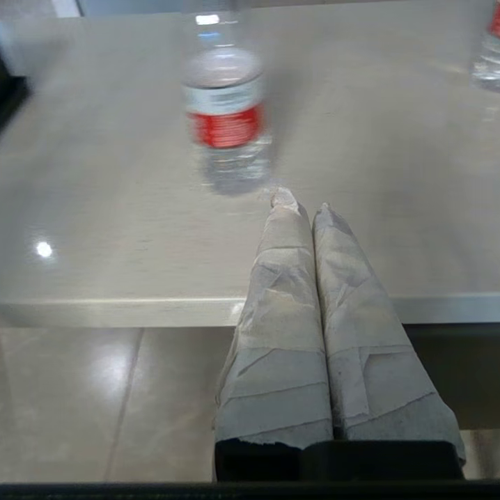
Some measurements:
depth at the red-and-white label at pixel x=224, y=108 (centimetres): 34.9
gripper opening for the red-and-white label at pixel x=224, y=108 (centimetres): 5.9
